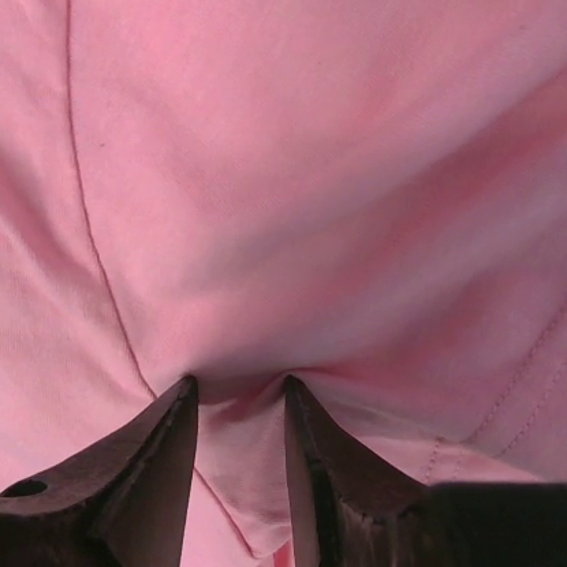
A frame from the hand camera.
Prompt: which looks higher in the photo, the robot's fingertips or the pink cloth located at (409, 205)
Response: The pink cloth located at (409, 205).

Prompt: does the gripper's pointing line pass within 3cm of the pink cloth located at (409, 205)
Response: No.

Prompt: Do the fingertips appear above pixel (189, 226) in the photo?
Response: No.

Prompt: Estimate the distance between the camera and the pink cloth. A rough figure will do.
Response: 12cm.

